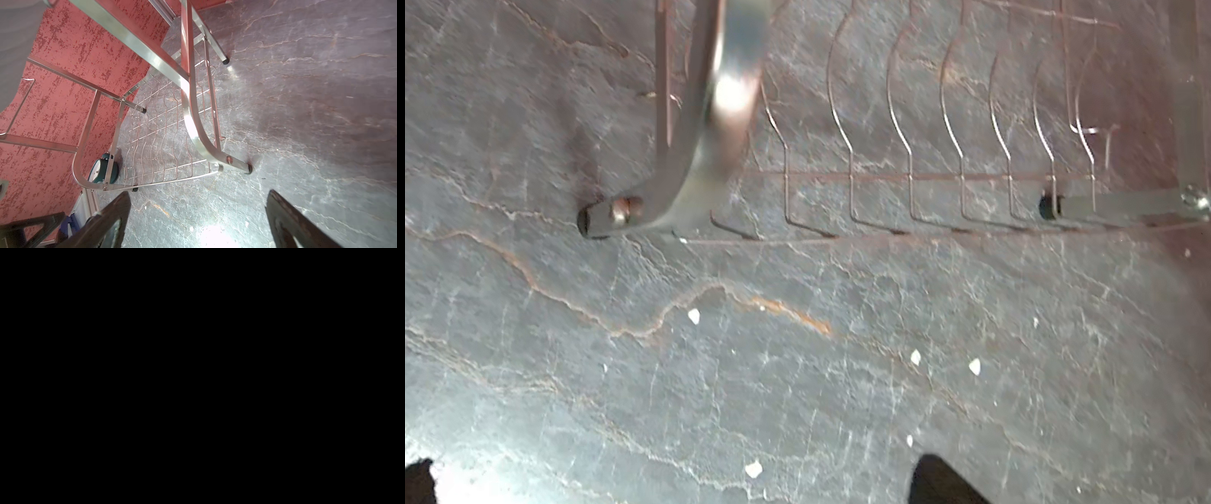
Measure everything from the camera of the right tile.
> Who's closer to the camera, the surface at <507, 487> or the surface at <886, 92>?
The surface at <507, 487>.
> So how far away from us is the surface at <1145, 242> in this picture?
~46.2cm.
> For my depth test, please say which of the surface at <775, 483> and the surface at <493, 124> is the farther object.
The surface at <775, 483>.
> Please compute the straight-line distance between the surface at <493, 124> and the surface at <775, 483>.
~21.3cm.
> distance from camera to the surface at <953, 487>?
~9.6cm.
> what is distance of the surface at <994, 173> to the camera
~36.8cm.
